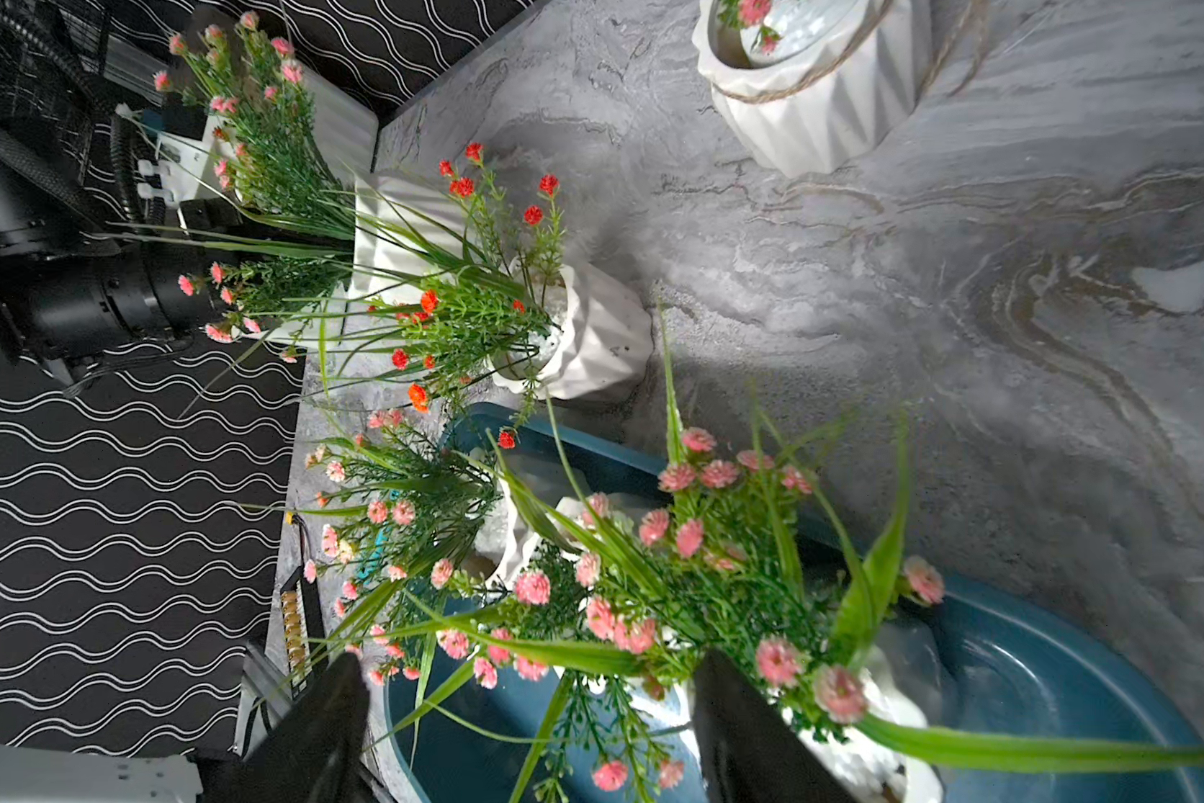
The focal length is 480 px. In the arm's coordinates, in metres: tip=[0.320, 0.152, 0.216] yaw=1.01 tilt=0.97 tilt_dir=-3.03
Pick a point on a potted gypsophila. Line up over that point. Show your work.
Potted gypsophila: at (814, 57)
Spot straight below the gripper: (699, 631)
Gap right in the image ≈ 0.045 m
Gap up in the image ≈ 0.208 m
Image right, in the arm's axes = (cos(yaw), sin(yaw)) = (cos(1.01), sin(1.01)) = (0.532, 0.847)
Image up, in the arm's axes = (-sin(yaw), cos(yaw)) = (-0.847, 0.532)
Move = gap right * image right + gap up * image up = 0.045 * (0.532, 0.847) + 0.208 * (-0.847, 0.532) = (-0.152, 0.149) m
Goal = tip + move = (0.320, 0.152) + (-0.152, 0.149) = (0.168, 0.301) m
Length of the move = sqrt((-0.152)^2 + 0.149^2) = 0.213 m
Already lined up (within 0.02 m)? 0.213 >= 0.02, so no
